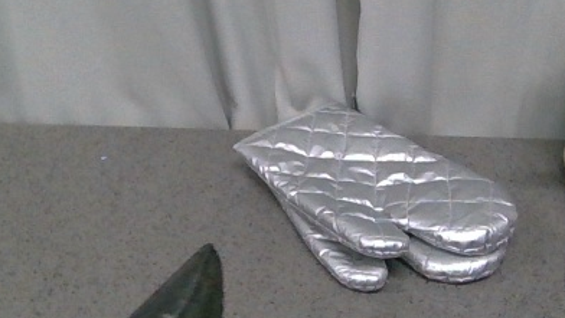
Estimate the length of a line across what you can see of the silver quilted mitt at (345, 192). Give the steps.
Actual span ≈ 27.9 cm
Endpoints: (244, 141), (494, 269)
Span in the image = √((494 - 244)² + (269 - 141)²) = 281 px
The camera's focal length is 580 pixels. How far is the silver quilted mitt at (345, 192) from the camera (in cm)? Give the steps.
Distance = focal length · actual span / span in the image = 580 · 27.9 / 281 = 57.6 cm
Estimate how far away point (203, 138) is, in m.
0.679
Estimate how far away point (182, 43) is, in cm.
63.2
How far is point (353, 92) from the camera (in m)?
0.677
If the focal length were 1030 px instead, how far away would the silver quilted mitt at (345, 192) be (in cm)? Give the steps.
Distance = focal length · actual span / span in the image = 1030 · 27.9 / 281 = 102.3 cm
